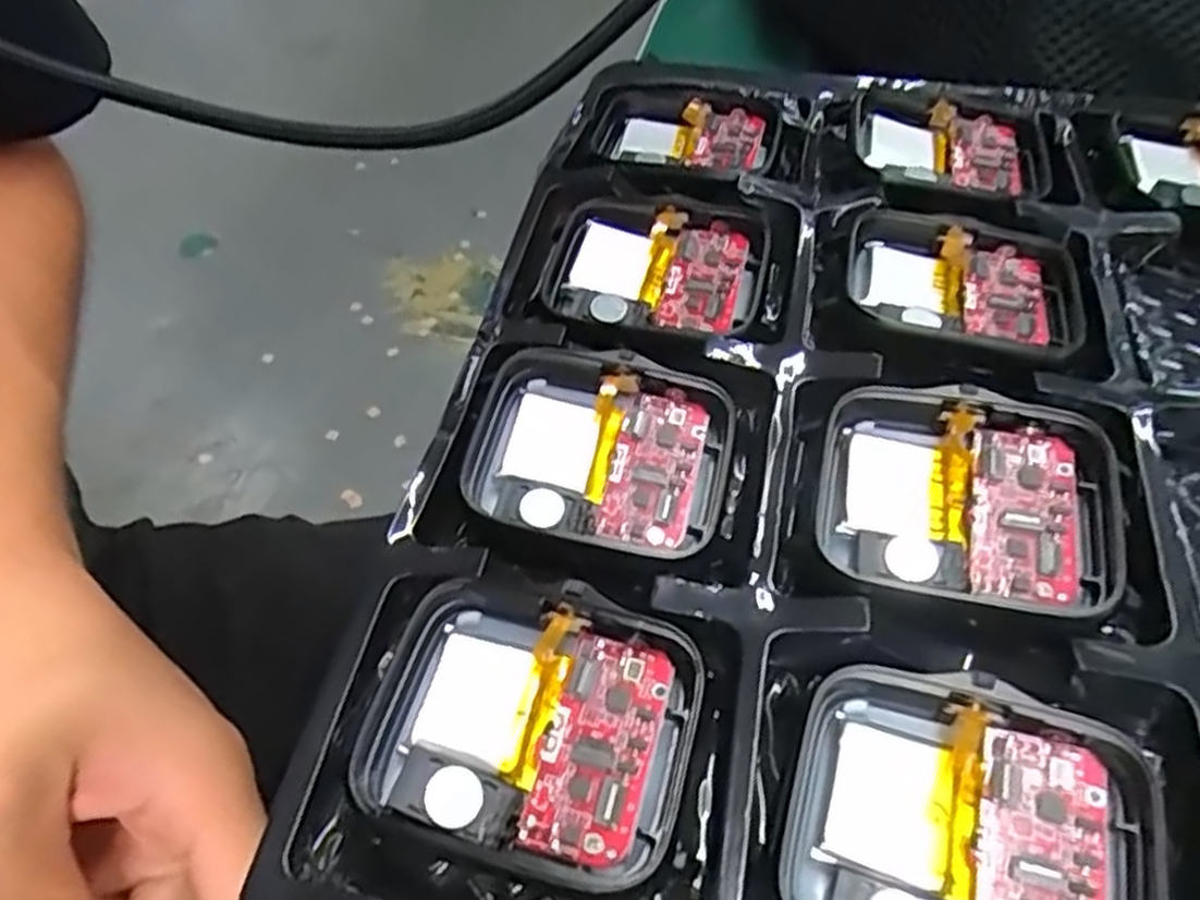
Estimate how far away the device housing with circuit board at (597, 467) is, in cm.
14.7
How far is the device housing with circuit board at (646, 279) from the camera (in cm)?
17.6
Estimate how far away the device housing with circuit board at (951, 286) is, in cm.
16.7
